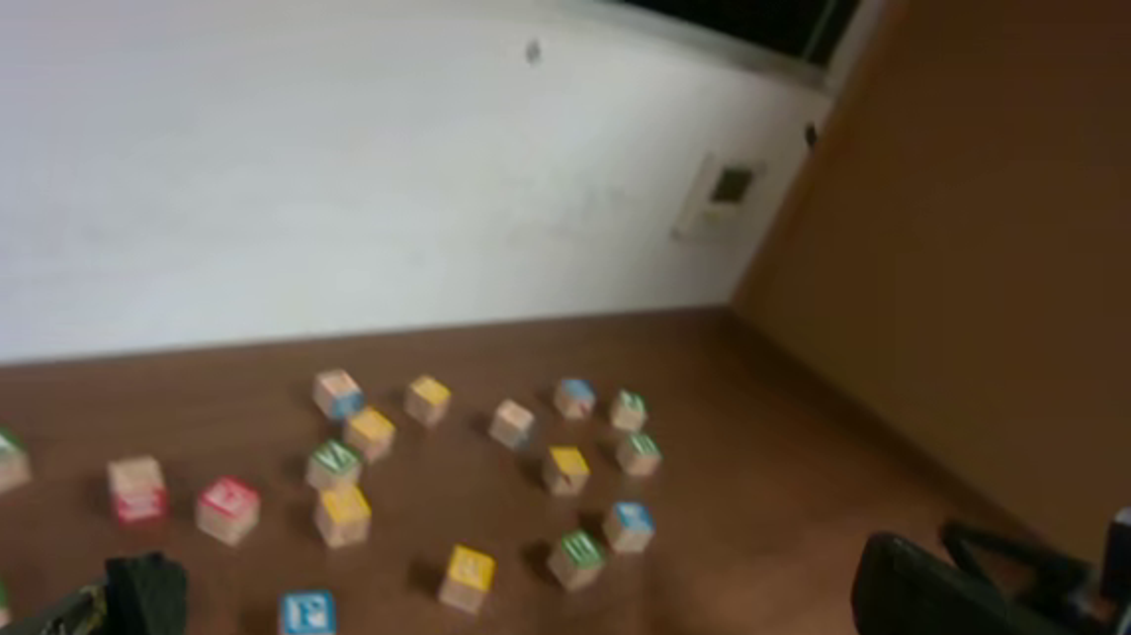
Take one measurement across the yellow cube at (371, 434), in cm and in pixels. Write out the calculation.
Actual span ≈ 4.9 cm
Edge pixels: (350, 418), (390, 450)
Span in the image = √((390 - 350)² + (450 - 418)²) = 51 px
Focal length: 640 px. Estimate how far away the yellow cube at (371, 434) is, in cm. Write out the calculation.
Depth = focal length · actual span / span in the image = 640 · 4.9 / 51 = 61.5 cm
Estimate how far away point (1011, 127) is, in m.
0.830
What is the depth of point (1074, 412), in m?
0.803
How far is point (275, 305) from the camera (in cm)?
67.4
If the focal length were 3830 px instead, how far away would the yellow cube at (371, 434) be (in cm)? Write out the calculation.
Depth = focal length · actual span / span in the image = 3830 · 4.9 / 51 = 368.0 cm
